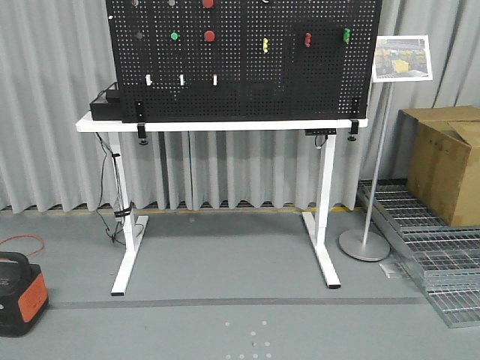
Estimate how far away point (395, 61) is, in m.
1.658
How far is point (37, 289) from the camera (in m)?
1.576
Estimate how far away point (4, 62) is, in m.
2.023
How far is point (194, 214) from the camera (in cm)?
243.7
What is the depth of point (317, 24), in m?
1.344
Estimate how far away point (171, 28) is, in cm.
134.4
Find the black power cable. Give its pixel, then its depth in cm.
(124, 211), 193.2 cm
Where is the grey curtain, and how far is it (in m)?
(53, 52), 2.086 m
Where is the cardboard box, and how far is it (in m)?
(437, 151), 1.952 m
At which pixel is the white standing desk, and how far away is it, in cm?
(319, 226), 204.4 cm
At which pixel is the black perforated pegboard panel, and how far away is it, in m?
(187, 60), 1.371 m
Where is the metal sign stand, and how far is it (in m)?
(396, 58), 1.662 m
